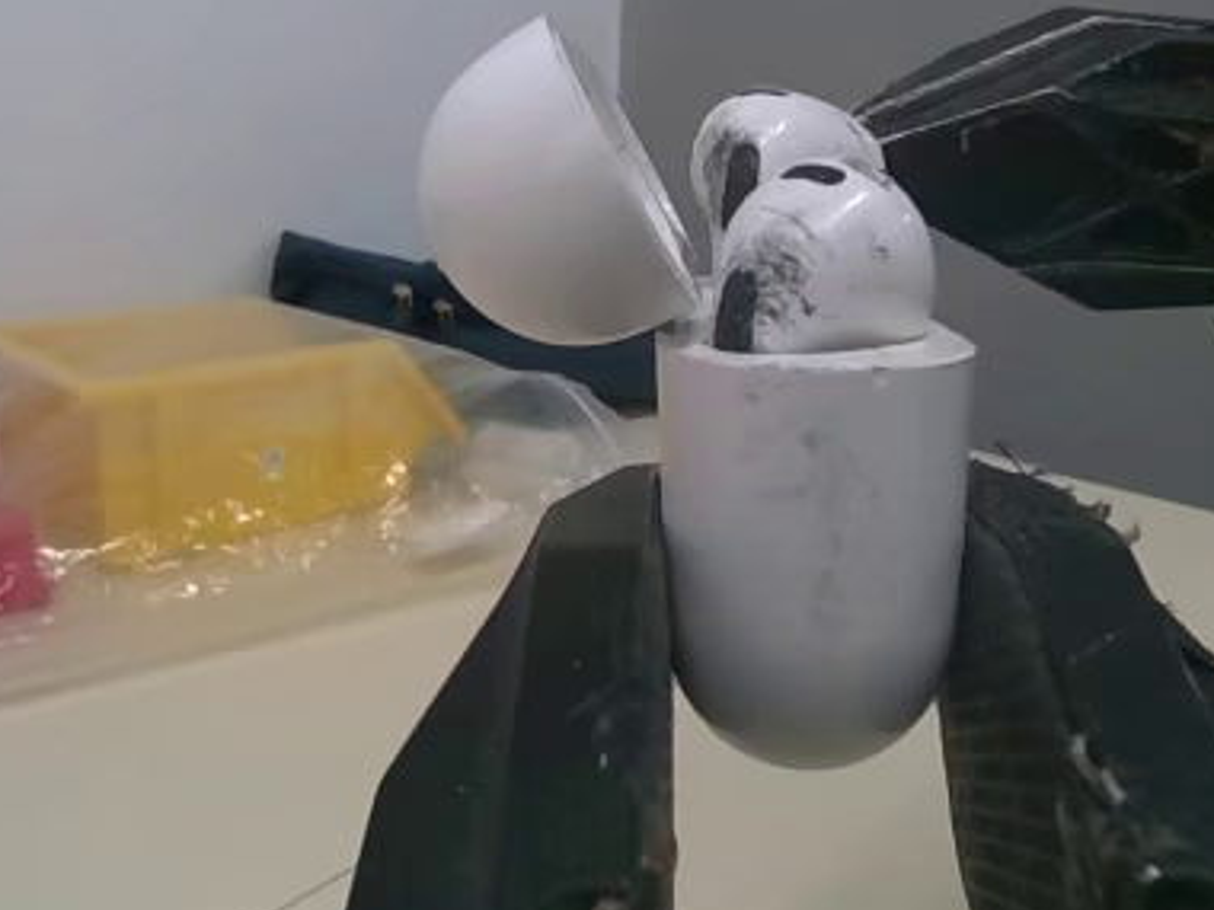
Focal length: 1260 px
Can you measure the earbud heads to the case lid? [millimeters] ~17 mm
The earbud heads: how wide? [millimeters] ~14 mm
